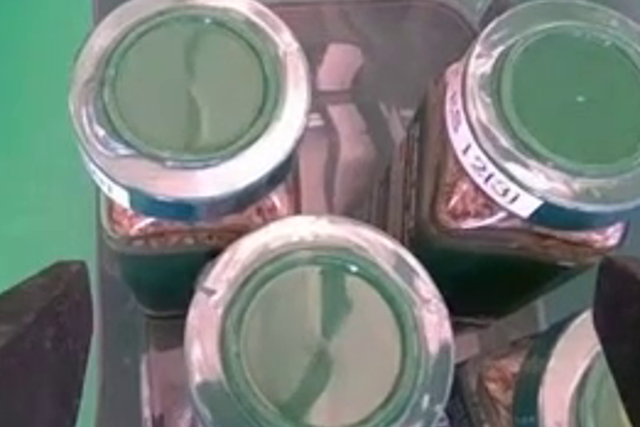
Input: Estimate how far from the lens the green lid at (190, 69) is.
Output: 14.8 centimetres
Input: Before the grasp: does the green lid at (190, 69) fit within a 2 centimetres grip aperture? (Y/N)
Output: N
